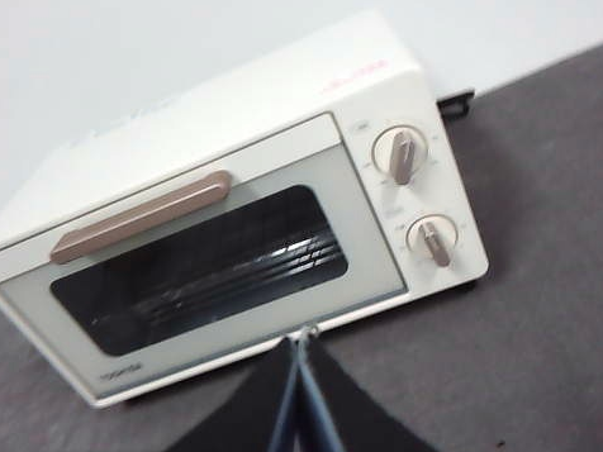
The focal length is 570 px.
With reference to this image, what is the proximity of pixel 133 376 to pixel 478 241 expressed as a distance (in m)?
0.30

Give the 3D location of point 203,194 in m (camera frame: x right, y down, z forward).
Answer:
(-0.063, -0.020, 0.367)

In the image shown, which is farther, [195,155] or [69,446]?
[69,446]

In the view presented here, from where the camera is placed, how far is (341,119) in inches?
14.70

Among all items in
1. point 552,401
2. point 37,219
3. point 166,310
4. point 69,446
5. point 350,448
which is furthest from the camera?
point 69,446

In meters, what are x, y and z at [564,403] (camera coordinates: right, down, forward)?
(0.165, 0.112, 0.358)

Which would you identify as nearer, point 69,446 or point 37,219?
point 37,219

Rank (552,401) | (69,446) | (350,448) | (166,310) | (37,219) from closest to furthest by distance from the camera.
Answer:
(350,448)
(552,401)
(37,219)
(166,310)
(69,446)

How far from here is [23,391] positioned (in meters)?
0.62

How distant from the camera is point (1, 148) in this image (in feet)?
2.57

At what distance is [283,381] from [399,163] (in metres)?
0.29

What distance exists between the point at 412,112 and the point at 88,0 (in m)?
0.50

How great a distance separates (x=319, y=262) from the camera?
440mm

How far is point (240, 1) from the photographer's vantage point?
704mm

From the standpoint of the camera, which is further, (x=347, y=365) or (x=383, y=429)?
(x=347, y=365)

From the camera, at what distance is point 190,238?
422 mm

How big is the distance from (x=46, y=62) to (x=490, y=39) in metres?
0.57

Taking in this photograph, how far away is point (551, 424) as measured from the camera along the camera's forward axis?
35.1cm

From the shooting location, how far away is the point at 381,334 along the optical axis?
18.59 inches

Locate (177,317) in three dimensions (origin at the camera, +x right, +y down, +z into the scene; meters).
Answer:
(-0.100, 0.074, 0.463)

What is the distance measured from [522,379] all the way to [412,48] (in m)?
0.50

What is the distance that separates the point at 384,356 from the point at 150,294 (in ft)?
0.63

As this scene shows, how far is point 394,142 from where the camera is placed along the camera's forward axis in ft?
1.25
